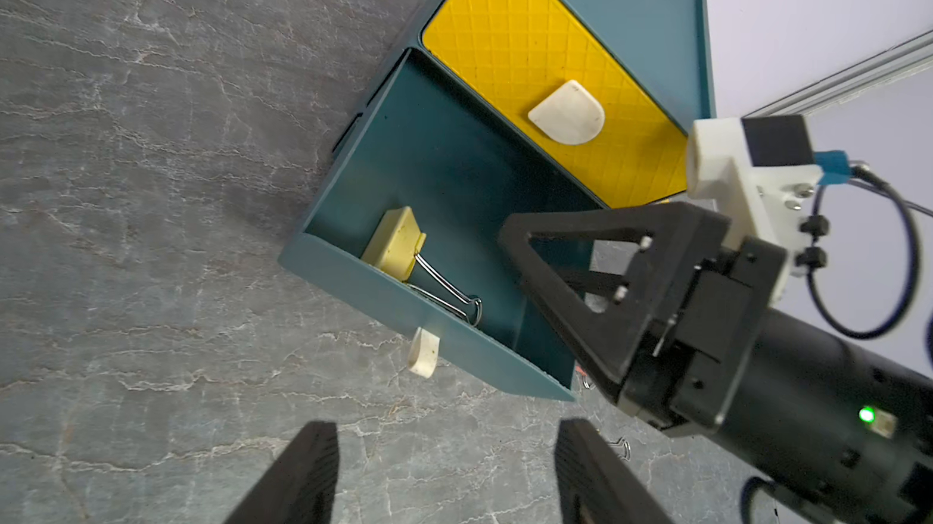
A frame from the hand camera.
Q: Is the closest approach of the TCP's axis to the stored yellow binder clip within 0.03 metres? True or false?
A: False.
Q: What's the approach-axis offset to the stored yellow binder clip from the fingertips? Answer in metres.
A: For the fingertips to be even with the stored yellow binder clip, the arm must advance 0.161 metres.
